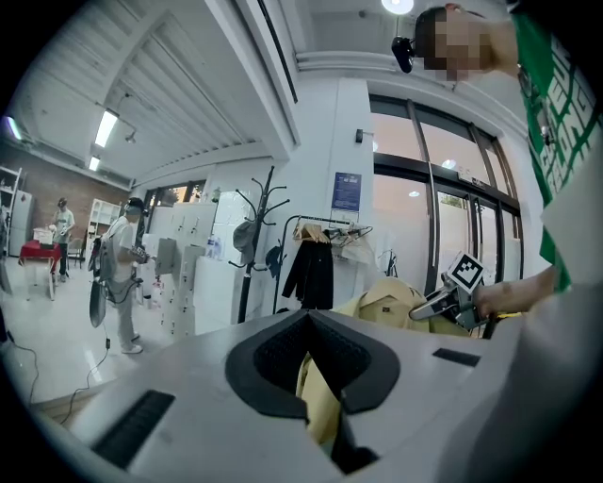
Input: Quick check: how far is the jacket near x=386, y=302 from pixel x=401, y=222? Roughly is fine.
Output: approx 1.8 m
Input: Work out how far the jacket near x=386, y=302 is from the camera's viewpoint. Roughly is fine.
Output: Around 0.3 m.
Input: How far from the camera would you say pixel x=380, y=301 is? Roughly is fine.
Output: The camera is 0.3 m from pixel x=380, y=301.
Input: Depth estimate for pixel x=369, y=118, please. Roughly is fine.
Output: 1.6 m.
Input: Tell me how far into the scene pixel x=187, y=155 sits, measured from the camera. Roughly is fine.
Output: 2.0 m or so.
Input: How far is pixel x=299, y=202 from where the picture was taken? Roughly is fine.
Output: Somewhere near 1.6 m.
Input: Checking: how far is pixel x=367, y=161 from my camera right now? Roughly is fine.
Output: I'd estimate 1.5 m.
Input: Compute the norm of the vector from pixel x=380, y=301 to pixel x=369, y=118. Roughly is fine.
Output: Around 2.4 m, point to point.
